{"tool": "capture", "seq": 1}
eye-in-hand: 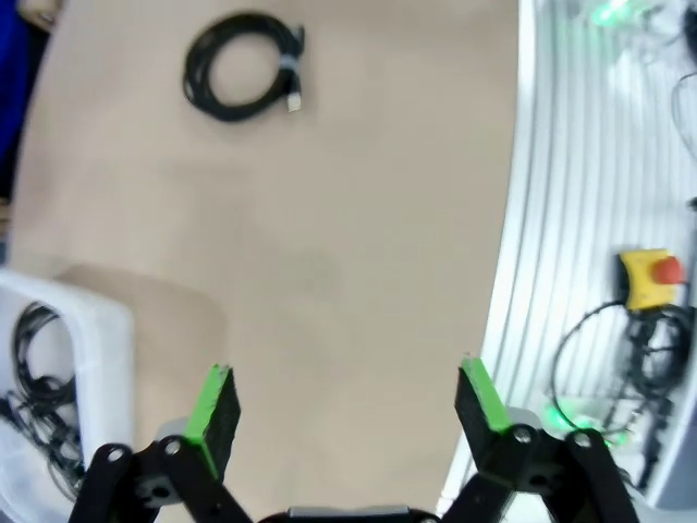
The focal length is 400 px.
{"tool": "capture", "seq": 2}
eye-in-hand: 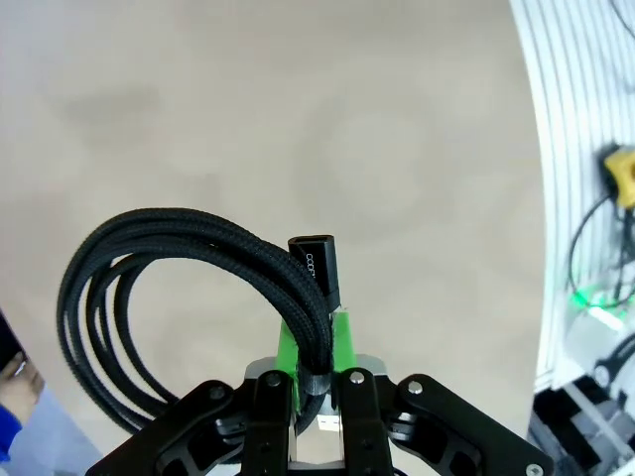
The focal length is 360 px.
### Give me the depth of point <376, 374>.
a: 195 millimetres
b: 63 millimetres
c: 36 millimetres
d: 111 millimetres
d

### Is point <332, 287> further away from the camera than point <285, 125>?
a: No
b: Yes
a

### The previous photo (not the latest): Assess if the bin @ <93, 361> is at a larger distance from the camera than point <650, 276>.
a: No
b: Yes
a

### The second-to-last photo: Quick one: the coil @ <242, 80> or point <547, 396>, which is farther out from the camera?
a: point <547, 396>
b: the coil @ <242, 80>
a

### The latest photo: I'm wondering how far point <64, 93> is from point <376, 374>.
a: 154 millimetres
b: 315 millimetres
b

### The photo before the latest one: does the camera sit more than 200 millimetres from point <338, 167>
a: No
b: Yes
b

